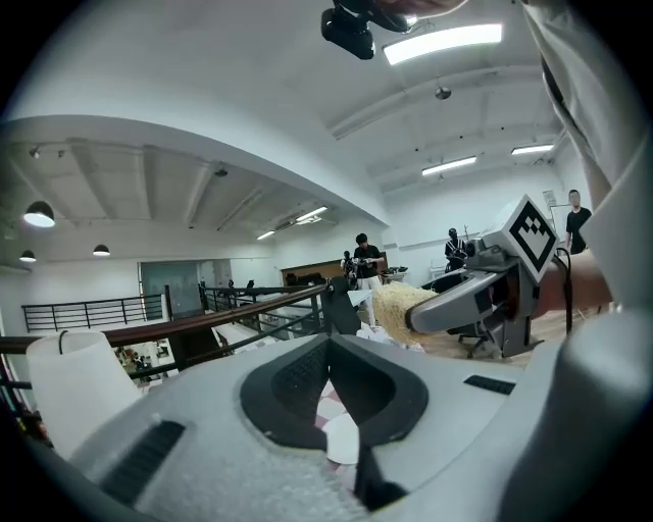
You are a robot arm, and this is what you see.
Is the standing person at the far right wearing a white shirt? No, it's a dark shirt.
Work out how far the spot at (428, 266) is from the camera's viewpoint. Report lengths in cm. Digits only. 413
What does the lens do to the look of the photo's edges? The wide fisheye lens curves the scene and leaves the corners dark.
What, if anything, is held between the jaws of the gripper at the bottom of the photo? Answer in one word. Nothing
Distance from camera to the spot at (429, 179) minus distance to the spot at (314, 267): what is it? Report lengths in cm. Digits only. -221
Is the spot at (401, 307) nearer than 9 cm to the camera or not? No
